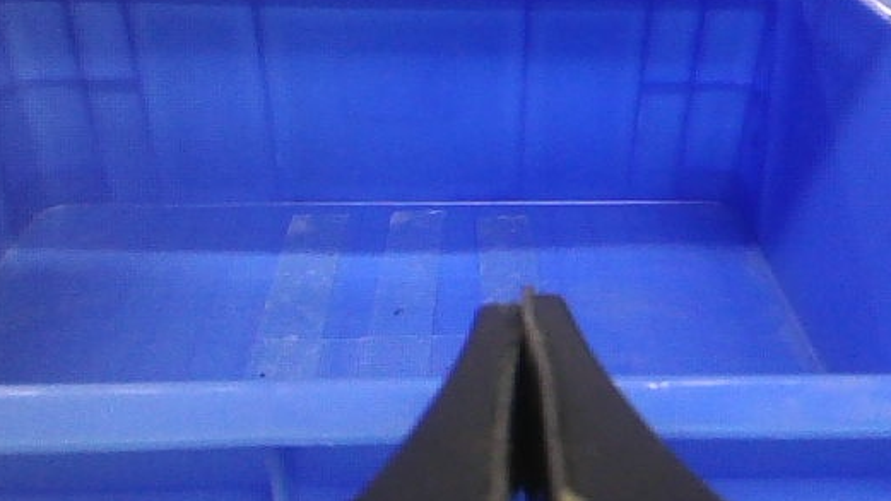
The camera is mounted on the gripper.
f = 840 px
[INFO] the box at (390,409) left/right of gripper: Left
[INFO] gripper advance to level with the box at (390,409): 0.019 m
